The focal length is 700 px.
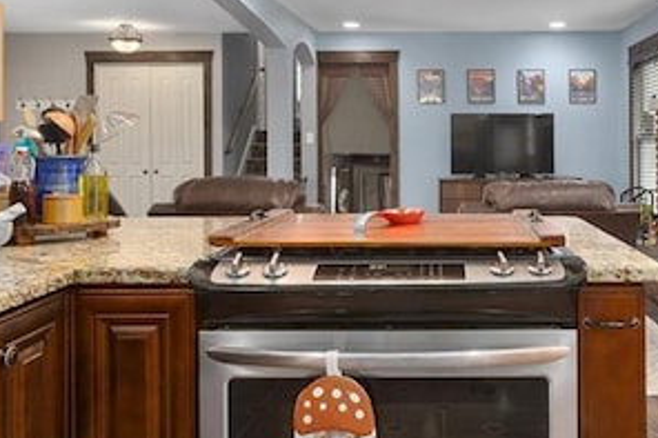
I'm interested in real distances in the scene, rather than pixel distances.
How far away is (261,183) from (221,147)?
4.57m

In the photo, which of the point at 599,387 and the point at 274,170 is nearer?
the point at 599,387

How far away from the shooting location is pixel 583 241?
1.91 metres

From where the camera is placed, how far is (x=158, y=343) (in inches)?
65.4

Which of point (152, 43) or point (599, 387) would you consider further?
point (152, 43)

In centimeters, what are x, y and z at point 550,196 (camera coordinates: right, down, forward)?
(144, -14, 442)

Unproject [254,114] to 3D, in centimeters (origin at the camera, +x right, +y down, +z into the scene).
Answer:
(-95, -141, 954)

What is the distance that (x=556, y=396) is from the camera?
5.00 ft

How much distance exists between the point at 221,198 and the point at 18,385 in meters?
3.21

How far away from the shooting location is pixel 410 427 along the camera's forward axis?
5.28ft

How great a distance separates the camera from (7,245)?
2.00 meters

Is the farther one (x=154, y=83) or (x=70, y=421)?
(x=154, y=83)

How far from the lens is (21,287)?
1478 millimetres

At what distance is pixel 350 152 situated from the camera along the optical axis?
9956 mm

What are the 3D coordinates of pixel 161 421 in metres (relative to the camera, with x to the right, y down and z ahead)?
(-0.35, 0.43, 1.68)

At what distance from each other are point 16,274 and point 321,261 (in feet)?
2.05

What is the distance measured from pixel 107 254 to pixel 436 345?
0.84m

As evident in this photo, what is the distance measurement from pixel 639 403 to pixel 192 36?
8288 mm

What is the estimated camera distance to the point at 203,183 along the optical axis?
4746 millimetres

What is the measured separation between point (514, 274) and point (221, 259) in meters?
0.67

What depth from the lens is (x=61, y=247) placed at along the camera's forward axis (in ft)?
6.46

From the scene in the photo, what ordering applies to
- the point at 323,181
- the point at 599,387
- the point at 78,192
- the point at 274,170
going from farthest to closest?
the point at 323,181 → the point at 274,170 → the point at 78,192 → the point at 599,387

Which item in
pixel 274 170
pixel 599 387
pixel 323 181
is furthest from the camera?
pixel 323 181
